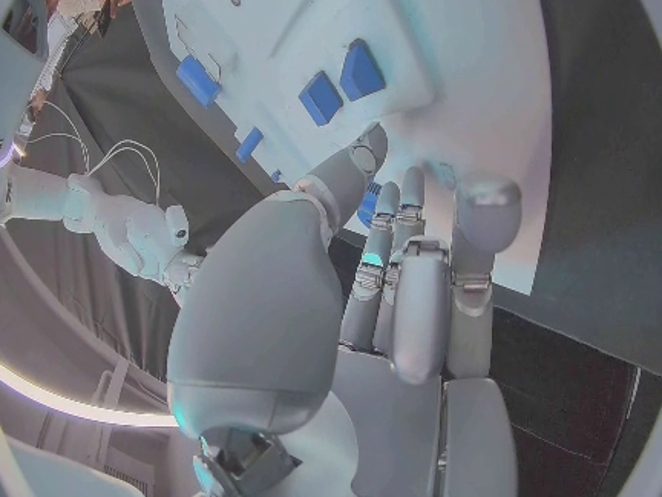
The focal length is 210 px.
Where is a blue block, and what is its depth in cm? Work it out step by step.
Position in the image: (362, 75)
Opposite edges: (348, 53), (368, 94)
Size in the image = √((368 − 348)² + (94 − 53)²) = 46 px
True size ≈ 1.9 cm
Depth = focal length × true size ÷ size in the image = 210 × 1.9 ÷ 46 = 8.7 cm
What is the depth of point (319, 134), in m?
0.18
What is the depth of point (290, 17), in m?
0.09
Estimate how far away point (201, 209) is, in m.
1.05
